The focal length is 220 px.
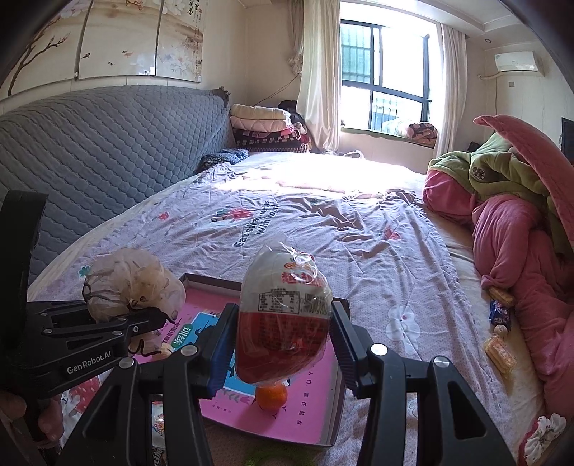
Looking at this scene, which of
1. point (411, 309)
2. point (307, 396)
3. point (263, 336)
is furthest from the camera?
point (411, 309)

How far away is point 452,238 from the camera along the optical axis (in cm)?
55.9

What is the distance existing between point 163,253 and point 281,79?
263.3 cm

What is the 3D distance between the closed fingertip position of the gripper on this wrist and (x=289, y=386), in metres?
0.170

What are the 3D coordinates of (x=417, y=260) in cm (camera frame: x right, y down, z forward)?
(31.9, 2.1, 46.1)

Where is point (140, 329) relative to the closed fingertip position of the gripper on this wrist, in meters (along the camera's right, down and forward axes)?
(-0.108, 0.022, 0.002)

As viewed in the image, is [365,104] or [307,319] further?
[365,104]

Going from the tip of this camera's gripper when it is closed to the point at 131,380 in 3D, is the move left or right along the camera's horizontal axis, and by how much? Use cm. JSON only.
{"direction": "left", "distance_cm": 5.4}

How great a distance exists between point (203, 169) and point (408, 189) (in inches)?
45.87

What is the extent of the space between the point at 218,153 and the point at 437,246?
1.384 m

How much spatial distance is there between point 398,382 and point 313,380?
22.1 centimetres

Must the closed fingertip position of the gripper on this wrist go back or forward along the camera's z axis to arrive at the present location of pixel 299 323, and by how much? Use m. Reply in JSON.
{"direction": "back", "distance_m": 0.034}

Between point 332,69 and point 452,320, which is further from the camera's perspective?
point 332,69

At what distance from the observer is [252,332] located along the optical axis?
96 mm

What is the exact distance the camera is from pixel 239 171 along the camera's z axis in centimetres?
103.1

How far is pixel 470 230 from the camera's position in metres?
0.592

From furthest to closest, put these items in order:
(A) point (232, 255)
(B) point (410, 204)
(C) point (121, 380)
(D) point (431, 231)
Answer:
(B) point (410, 204) > (D) point (431, 231) > (A) point (232, 255) > (C) point (121, 380)

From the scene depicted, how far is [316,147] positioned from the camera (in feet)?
7.552

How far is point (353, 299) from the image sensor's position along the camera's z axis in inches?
14.69

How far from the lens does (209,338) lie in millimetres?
84

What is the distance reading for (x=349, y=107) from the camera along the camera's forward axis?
2.627m

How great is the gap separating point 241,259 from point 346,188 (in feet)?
1.824

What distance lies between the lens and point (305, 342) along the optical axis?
0.313ft

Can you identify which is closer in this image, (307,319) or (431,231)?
(307,319)

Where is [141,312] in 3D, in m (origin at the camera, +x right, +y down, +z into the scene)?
(-0.113, 0.048, 0.143)

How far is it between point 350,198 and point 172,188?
768mm

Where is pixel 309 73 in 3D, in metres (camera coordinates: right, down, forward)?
(0.277, -2.030, 1.906)
